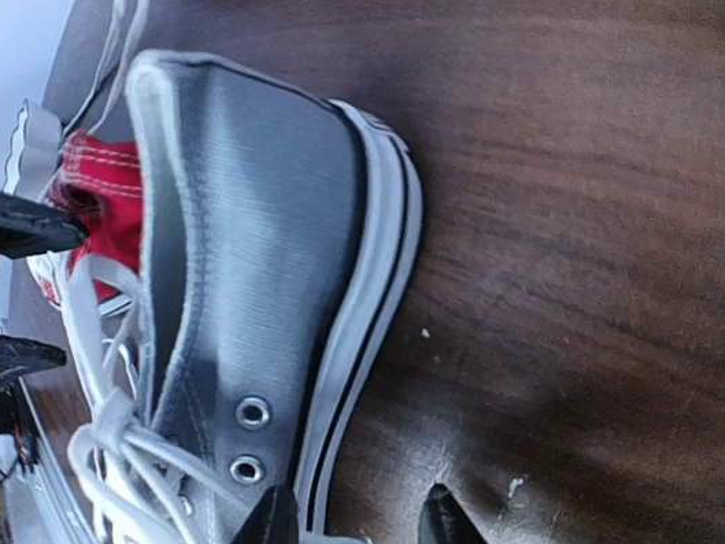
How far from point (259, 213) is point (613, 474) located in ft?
0.341

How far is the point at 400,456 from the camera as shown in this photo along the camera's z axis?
131mm

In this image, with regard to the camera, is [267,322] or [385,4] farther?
[385,4]

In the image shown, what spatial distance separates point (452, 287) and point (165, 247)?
7.6 cm

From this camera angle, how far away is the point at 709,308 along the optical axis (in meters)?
0.083

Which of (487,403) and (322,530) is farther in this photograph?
(322,530)

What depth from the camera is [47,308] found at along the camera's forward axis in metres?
0.388

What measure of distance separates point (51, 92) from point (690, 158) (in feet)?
2.210

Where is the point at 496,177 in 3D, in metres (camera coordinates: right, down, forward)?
(0.036, -0.025, 0.118)

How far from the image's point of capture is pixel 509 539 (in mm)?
107

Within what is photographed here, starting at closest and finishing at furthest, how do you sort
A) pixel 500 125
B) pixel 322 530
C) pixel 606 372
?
pixel 606 372
pixel 500 125
pixel 322 530

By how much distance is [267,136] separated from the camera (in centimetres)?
10.1

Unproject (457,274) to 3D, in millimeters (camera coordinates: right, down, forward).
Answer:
(26, 1, 124)

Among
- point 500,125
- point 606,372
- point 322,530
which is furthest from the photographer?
point 322,530

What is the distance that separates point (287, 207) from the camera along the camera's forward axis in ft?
0.344

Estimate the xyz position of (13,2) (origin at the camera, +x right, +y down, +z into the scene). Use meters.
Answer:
(-0.525, -0.404, 0.476)

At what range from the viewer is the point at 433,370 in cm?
12.6

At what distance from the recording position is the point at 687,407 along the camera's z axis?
8.4cm

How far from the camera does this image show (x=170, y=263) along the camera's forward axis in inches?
4.33

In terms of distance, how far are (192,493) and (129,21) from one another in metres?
0.354

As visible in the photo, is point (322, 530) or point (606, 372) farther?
point (322, 530)

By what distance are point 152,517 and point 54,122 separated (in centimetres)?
45.8

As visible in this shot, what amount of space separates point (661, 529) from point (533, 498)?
35 millimetres
